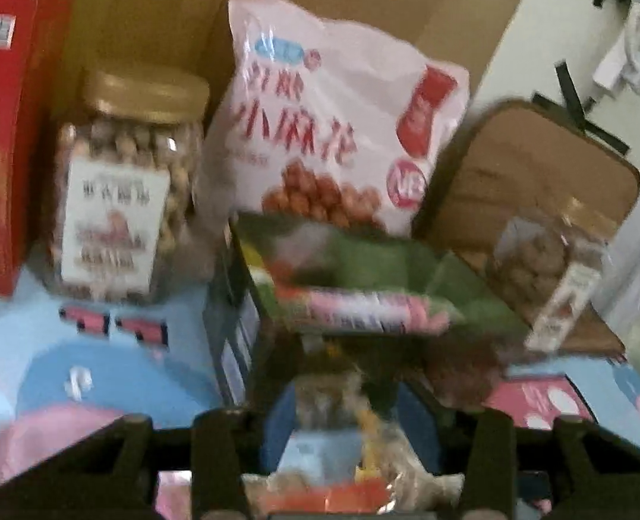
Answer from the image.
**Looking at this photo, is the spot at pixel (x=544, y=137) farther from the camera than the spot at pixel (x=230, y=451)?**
Yep

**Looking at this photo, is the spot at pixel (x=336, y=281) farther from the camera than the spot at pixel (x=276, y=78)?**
Nope

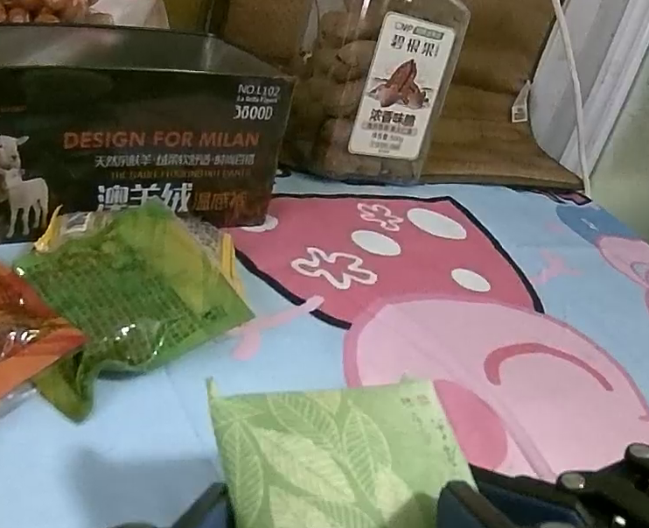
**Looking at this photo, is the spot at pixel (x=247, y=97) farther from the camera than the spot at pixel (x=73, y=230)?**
Yep

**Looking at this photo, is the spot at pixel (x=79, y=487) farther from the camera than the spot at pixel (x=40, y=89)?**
Nope

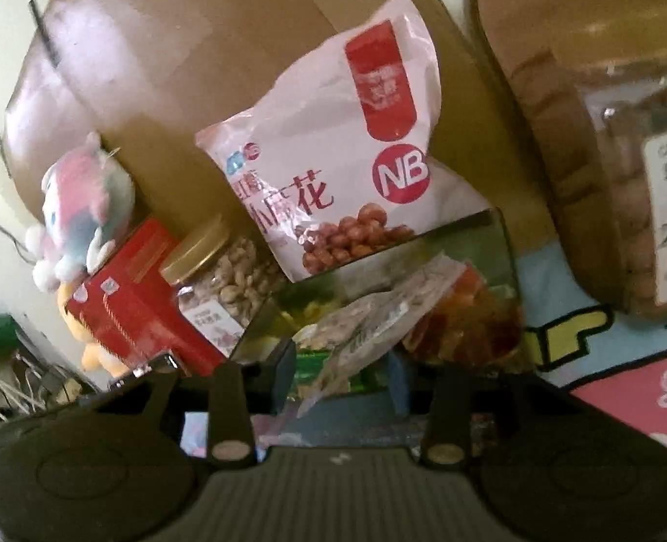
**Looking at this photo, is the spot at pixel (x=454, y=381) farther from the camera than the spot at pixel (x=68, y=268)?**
Nope

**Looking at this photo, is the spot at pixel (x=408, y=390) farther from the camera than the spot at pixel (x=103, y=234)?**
Nope

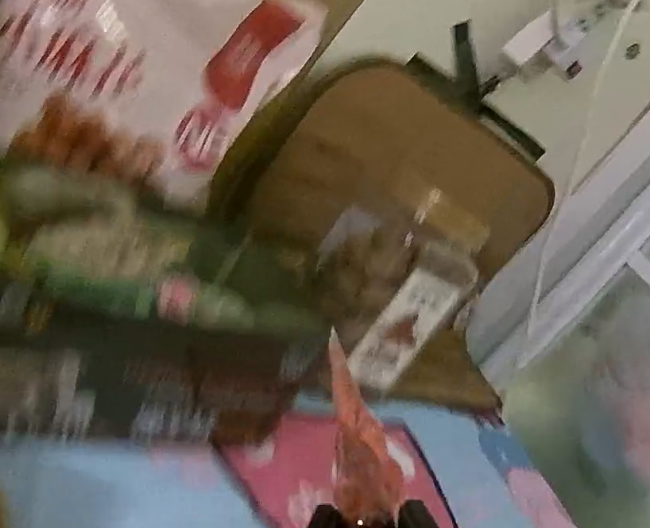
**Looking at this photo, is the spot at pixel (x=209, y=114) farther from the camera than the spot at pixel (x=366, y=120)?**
Nope

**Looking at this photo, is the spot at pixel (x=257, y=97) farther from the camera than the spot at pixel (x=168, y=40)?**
Yep

